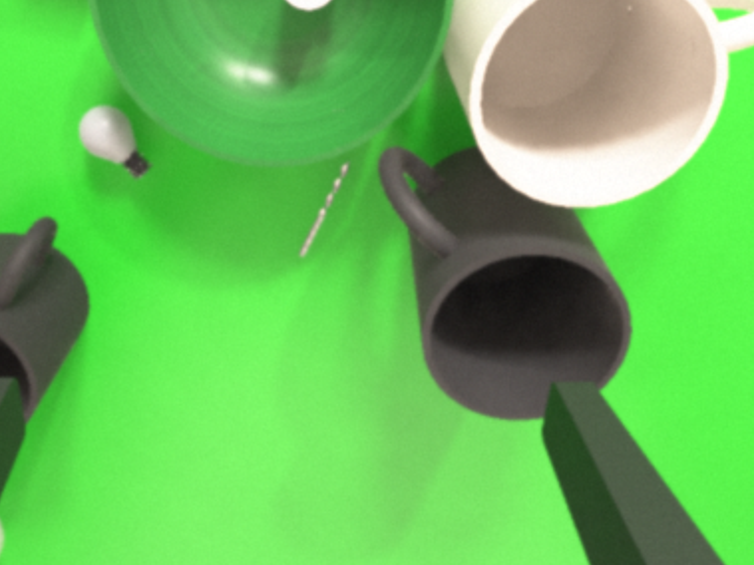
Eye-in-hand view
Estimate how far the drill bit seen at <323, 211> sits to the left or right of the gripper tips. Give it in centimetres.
1.7 centimeters right to line up with the drill bit seen at <323, 211>.

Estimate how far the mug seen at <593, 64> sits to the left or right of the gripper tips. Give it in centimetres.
13.8 centimeters right to line up with the mug seen at <593, 64>.

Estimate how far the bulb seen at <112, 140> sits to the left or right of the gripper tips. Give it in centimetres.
8.3 centimeters left to line up with the bulb seen at <112, 140>.

